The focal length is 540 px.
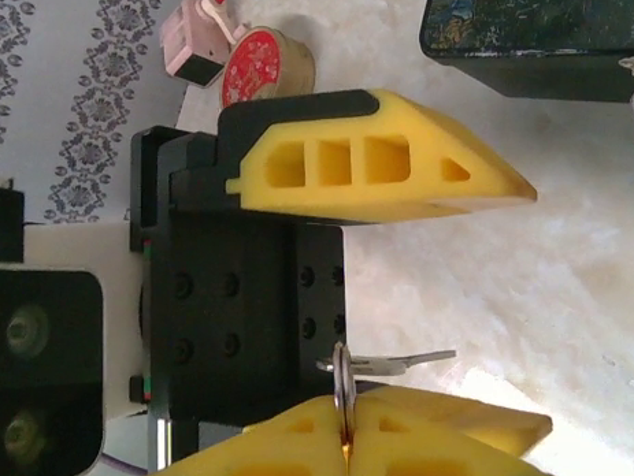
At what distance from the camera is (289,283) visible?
16.8 cm

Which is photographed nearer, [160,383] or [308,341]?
[160,383]

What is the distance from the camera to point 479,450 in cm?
7.2

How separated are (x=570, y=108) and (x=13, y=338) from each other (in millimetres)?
311

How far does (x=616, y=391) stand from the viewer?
0.916 feet

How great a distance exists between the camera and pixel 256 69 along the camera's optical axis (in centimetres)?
49.3

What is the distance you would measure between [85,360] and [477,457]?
8.5 centimetres

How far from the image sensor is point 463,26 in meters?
0.273

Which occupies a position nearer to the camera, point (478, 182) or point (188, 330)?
point (478, 182)

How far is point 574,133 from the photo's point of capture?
0.309 meters

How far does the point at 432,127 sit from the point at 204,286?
73 millimetres

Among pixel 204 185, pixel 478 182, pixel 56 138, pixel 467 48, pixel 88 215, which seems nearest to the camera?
pixel 478 182

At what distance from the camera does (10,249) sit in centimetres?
10.6

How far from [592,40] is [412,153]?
0.535 ft

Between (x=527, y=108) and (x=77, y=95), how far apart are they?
0.550 m

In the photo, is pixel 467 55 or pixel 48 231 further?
pixel 467 55

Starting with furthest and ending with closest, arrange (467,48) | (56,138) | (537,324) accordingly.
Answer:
(56,138)
(537,324)
(467,48)

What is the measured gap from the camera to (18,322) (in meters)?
0.103

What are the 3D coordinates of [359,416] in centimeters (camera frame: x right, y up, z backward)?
(0.7, -2.7, -8.3)

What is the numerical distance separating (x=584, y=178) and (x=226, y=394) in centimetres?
24.8

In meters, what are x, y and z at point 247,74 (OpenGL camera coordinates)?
(-0.065, 0.154, -0.504)

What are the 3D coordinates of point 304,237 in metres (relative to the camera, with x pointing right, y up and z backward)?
(-0.004, 0.000, -0.170)

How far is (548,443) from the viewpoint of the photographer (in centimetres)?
30.4
